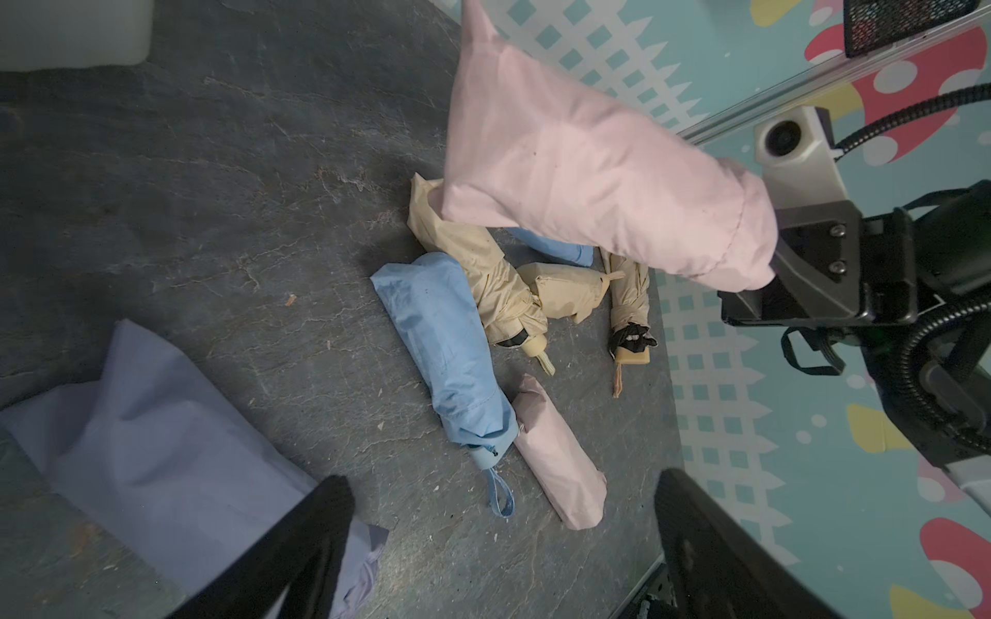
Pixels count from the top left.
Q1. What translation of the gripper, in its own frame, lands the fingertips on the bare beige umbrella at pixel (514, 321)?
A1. Right 0.6 inches, down 3.1 inches, forward 8.9 inches

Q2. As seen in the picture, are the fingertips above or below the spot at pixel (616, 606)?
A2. Above

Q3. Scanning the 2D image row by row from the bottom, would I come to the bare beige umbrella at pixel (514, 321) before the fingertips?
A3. No

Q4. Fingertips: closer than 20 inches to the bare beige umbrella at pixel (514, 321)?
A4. Yes

